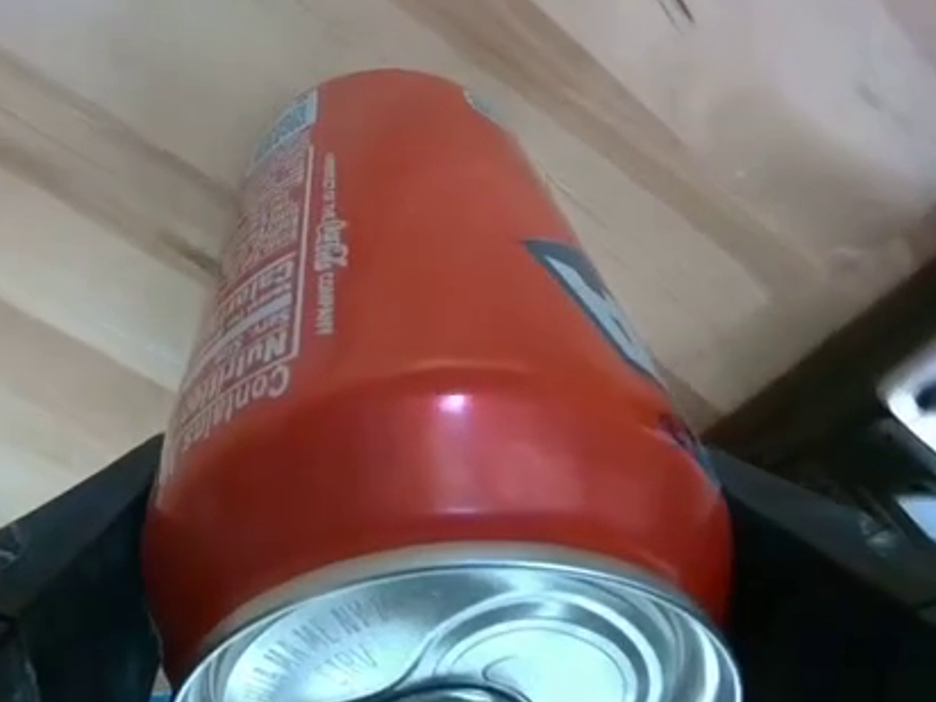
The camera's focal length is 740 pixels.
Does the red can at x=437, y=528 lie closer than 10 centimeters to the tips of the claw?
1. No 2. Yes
2. Yes
